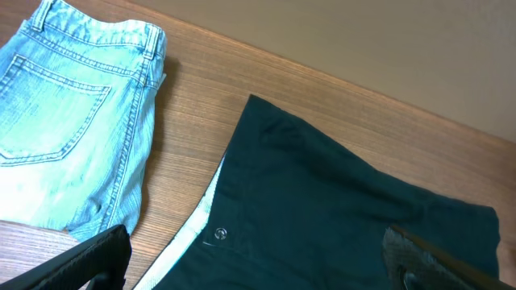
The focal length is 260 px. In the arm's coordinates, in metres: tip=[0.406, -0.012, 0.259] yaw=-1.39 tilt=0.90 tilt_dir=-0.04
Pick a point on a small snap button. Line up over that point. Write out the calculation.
Small snap button: at (221, 233)
Spot straight below the gripper: (199, 254)
Gap right in the image ≈ 0.026 m
Gap up in the image ≈ 0.027 m
Image right, in the arm's axes = (cos(yaw), sin(yaw)) = (cos(-1.39), sin(-1.39)) = (0.180, -0.984)
Image up, in the arm's axes = (-sin(yaw), cos(yaw)) = (0.984, 0.180)
Move = gap right × image right + gap up × image up = 0.026 × (0.180, -0.984) + 0.027 × (0.984, 0.180) = (0.031, -0.021) m
Goal = tip + move = (0.406, -0.012) + (0.031, -0.021) = (0.437, -0.033) m
Length of the move = √(0.031² + (-0.021)²) = 0.037 m
Already lined up (within 0.02 m)? 0.037 ≥ 0.02, so no
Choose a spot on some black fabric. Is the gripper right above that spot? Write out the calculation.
Black fabric: at (307, 208)
Spot straight below the gripper: (199, 254)
Gap right in the image ≈ 0.156 m
Gap up in the image ≈ 0.067 m
Image right, in the arm's axes = (cos(yaw), sin(yaw)) = (cos(-1.39), sin(-1.39)) = (0.180, -0.984)
Image up, in the arm's axes = (-sin(yaw), cos(yaw)) = (0.984, 0.180)
Move = gap right × image right + gap up × image up = 0.156 × (0.180, -0.984) + 0.067 × (0.984, 0.180) = (0.094, -0.141) m
Goal = tip + move = (0.406, -0.012) + (0.094, -0.141) = (0.500, -0.153) m
Length of the move = √(0.094² + (-0.141)²) = 0.169 m
Lined up (within 0.02 m)? 0.169 ≥ 0.02, so no
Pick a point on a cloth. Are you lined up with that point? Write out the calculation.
Cloth: at (81, 64)
Spot straight below the gripper: (199, 254)
Gap right in the image ≈ -0.184 m
Gap up in the image ≈ 0.234 m
Image right, in the arm's axes = (cos(yaw), sin(yaw)) = (cos(-1.39), sin(-1.39)) = (0.180, -0.984)
Image up, in the arm's axes = (-sin(yaw), cos(yaw)) = (0.984, 0.180)
Move = gap right × image right + gap up × image up = -0.184 × (0.180, -0.984) + 0.234 × (0.984, 0.180) = (0.197, 0.223) m
Goal = tip + move = (0.406, -0.012) + (0.197, 0.223) = (0.603, 0.211) m
Length of the move = √(0.197² + 0.223²) = 0.298 m
Lined up (within 0.02 m)? 0.298 ≥ 0.02, so no
